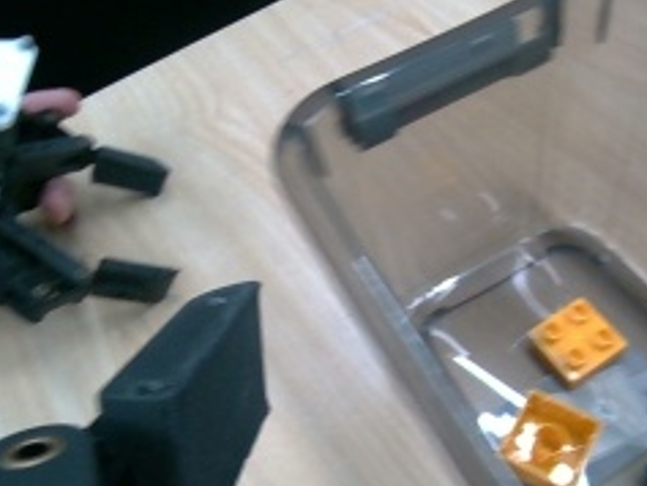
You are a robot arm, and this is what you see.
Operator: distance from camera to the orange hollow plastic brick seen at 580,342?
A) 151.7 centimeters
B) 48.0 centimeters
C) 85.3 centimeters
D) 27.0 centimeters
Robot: D) 27.0 centimeters
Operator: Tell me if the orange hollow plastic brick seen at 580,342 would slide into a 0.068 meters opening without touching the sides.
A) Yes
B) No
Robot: A) Yes
